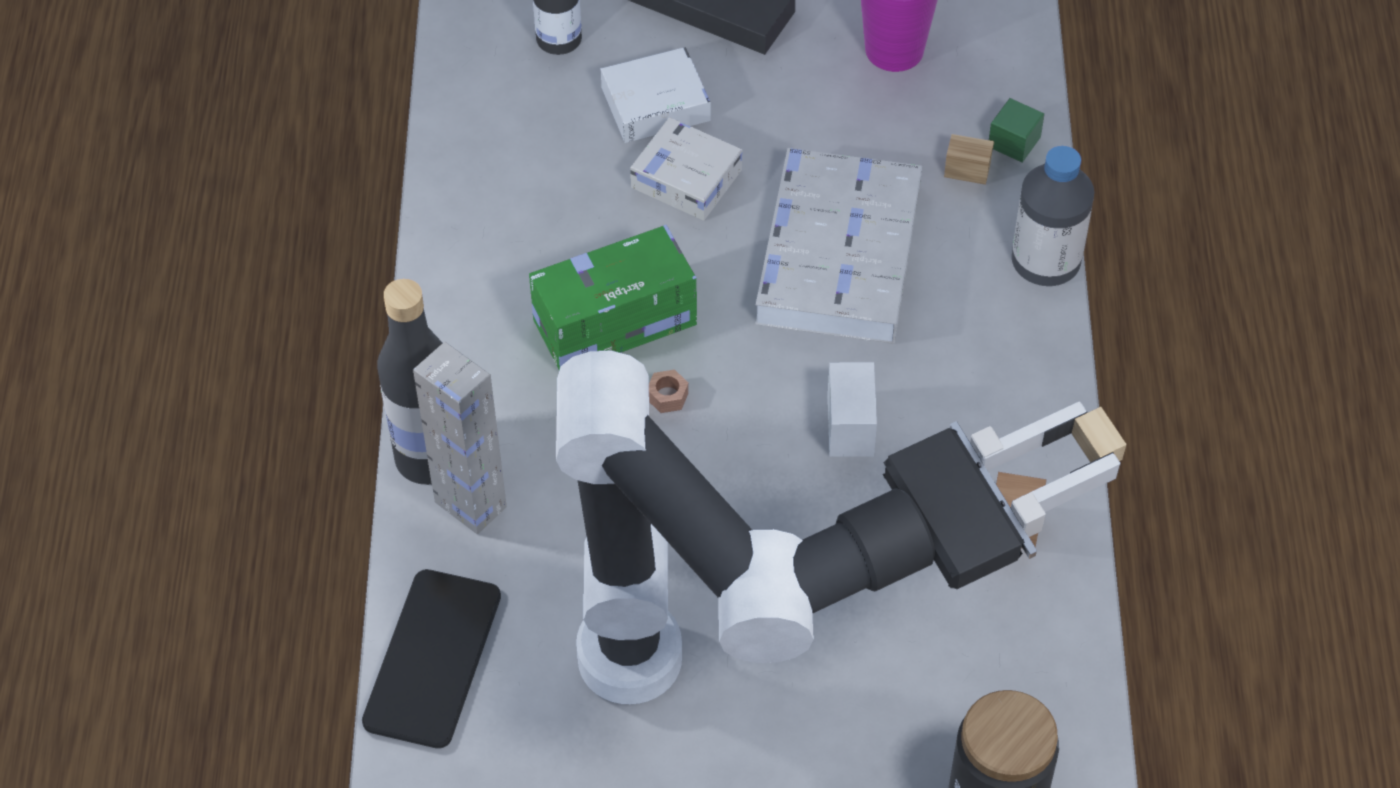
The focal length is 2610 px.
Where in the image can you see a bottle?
(1053, 219)

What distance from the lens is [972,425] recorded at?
88.89 inches

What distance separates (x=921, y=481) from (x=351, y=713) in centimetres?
128.7

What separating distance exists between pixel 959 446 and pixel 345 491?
4.665 ft

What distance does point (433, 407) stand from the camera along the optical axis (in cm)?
207.6

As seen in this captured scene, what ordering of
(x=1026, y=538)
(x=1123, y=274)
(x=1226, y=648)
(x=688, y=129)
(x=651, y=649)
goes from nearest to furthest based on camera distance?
(x=1026, y=538) → (x=651, y=649) → (x=688, y=129) → (x=1226, y=648) → (x=1123, y=274)

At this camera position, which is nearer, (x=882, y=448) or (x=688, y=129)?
(x=882, y=448)

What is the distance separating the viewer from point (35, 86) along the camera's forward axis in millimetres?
3506

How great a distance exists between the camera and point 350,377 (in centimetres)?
323.1

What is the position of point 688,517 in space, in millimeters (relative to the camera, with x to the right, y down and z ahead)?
(-8, 85, 1802)

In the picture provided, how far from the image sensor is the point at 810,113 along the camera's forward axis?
2461 millimetres

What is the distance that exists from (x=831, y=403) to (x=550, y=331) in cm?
25.6

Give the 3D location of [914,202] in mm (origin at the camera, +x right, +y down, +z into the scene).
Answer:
(194, -173, 2361)

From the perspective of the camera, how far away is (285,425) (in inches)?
125.61

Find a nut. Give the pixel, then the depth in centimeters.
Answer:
[670, 382], 227.6 centimeters

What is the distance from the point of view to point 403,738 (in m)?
2.081

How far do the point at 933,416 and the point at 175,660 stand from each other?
3.717 ft

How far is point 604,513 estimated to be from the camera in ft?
6.225

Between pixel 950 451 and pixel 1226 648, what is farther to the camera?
pixel 1226 648
